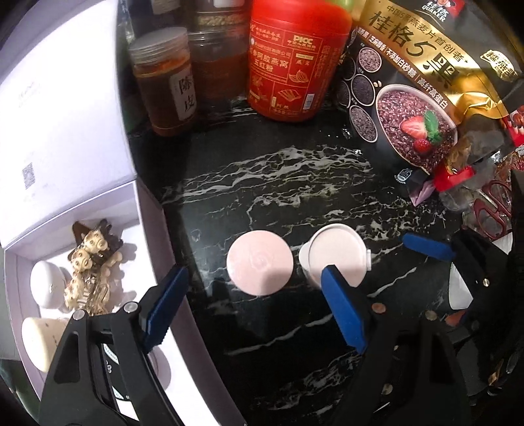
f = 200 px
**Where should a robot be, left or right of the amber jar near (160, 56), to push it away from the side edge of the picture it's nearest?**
left

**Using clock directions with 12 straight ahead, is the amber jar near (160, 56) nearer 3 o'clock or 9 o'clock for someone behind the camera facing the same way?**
9 o'clock

